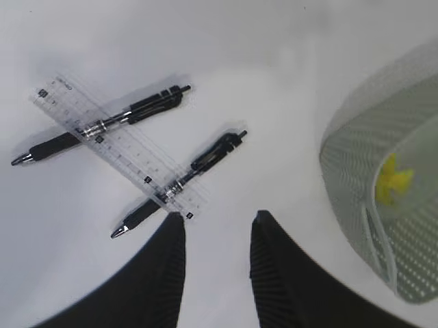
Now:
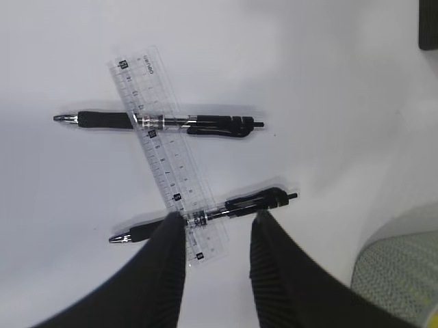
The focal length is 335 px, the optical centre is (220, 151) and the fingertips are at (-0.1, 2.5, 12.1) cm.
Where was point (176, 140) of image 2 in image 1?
[122, 135]
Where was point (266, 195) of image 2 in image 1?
[221, 143]
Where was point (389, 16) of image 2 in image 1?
out of view
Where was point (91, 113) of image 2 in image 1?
[40, 145]
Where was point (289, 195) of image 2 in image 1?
[240, 135]
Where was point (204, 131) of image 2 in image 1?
[142, 116]
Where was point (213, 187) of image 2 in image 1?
[175, 156]
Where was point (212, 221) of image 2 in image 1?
[187, 185]
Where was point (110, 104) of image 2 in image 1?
[51, 131]
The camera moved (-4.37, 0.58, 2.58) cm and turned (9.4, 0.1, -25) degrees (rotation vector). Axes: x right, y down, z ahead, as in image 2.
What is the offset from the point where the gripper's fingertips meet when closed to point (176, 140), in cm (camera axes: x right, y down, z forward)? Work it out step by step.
Match in image 1: (122, 135)
Lens distortion: small
Without the rotation = (122, 135) rotated by (-9.4, -0.1, 25) degrees = (126, 148)
Disparity in x = 126 − 176 = -50 px
Pixels from centre = 126 − 220 = -94 px
Depth = (focal length × move right − pixels from centre × move ahead) / disparity = (335 × (-4.37) − (-94) × 2.58) / (-50) = (-1463.95 − (-242.52)) / (-50) = -1221.43 / (-50) = 24.4 cm
Right of the camera = (x − centre x) × depth / focal length = (176 − 220) × 24.4 / 335 = -3.2 cm
Down from the camera = (y − centre y) × depth / focal length = (140 − 151) × 24.4 / 335 = -0.8 cm
From the fingertips = (right, down, depth) − fingertips = (-3.2, -0.8, 24.4) − (-0.1, 2.5, 12.1) = (-3.1, -3.3, 12.3) cm
Is that point where the fingertips would close? no
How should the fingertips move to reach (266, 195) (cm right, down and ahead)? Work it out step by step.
Match in image 1: (221, 143)
Lens distortion: small
Without the rotation = (221, 143) rotated by (-9.4, -0.1, 25) degrees = (212, 198)
Disparity in x = 212 − 266 = -54 px
Pixels from centre = 212 − 220 = -8 px
Depth = (focal length × move right − pixels from centre × move ahead) / disparity = (335 × (-4.37) − (-8) × 2.58) / (-54) = (-1463.95 − (-20.64)) / (-54) = -1443.31 / (-54) = 26.7 cm
Right of the camera = (x − centre x) × depth / focal length = (266 − 220) × 26.7 / 335 = 3.7 cm
Down from the camera = (y − centre y) × depth / focal length = (195 − 151) × 26.7 / 335 = 3.5 cm
From the fingertips = (right, down, depth) − fingertips = (3.7, 3.5, 26.7) − (-0.1, 2.5, 12.1) = (3.8, 1.0, 14.6) cm
Is that point where the fingertips would close? no
